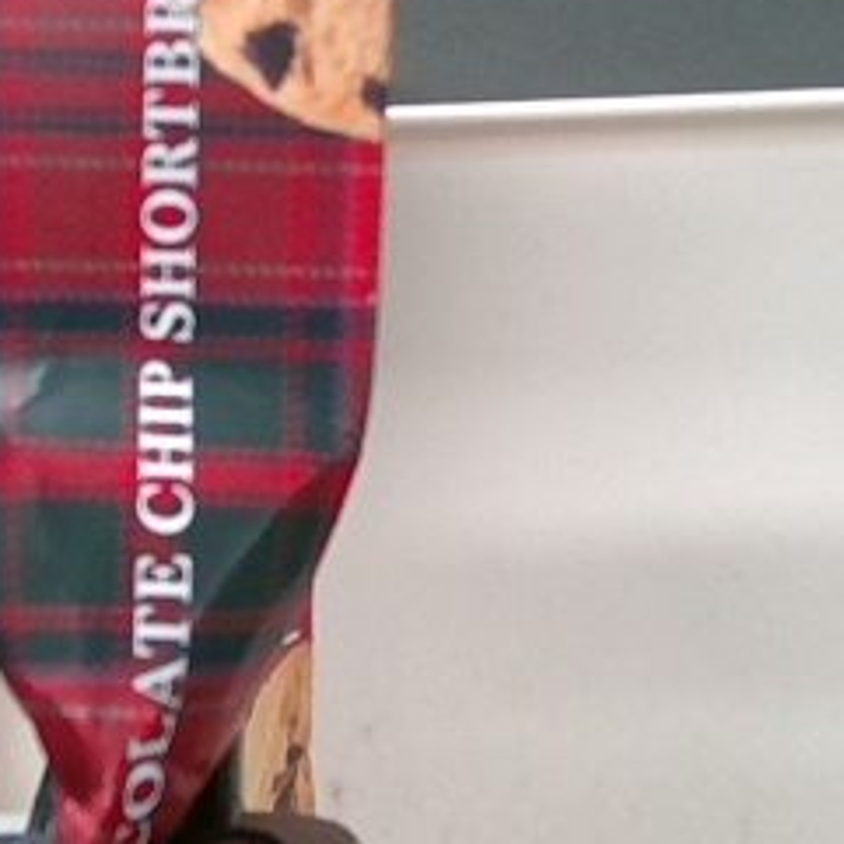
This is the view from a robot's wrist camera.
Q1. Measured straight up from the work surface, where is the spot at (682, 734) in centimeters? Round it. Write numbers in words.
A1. zero centimetres

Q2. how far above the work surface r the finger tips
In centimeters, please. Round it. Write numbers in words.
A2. ten centimetres

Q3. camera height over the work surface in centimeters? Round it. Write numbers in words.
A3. twenty-six centimetres

